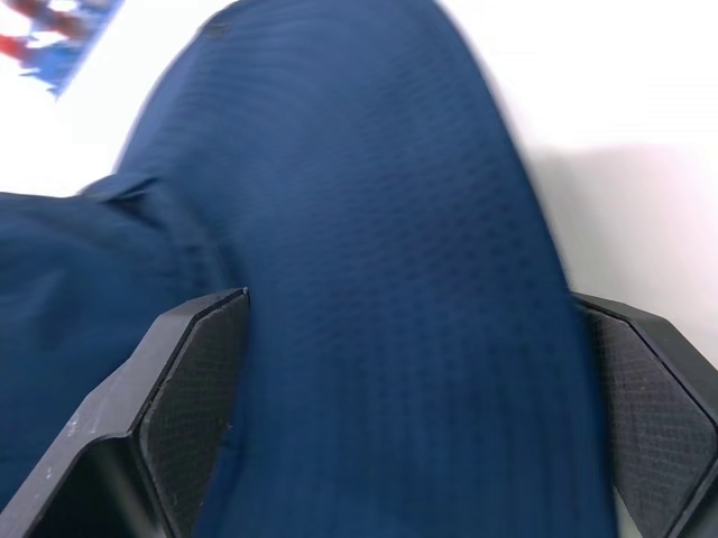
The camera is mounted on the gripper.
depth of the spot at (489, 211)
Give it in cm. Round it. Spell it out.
Ten centimetres.
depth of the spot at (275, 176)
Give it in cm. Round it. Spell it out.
Fifteen centimetres.
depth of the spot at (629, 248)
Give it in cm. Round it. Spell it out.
Nine centimetres.
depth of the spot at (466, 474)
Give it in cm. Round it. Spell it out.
Nine centimetres.
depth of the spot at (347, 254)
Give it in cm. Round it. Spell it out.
Twelve centimetres.
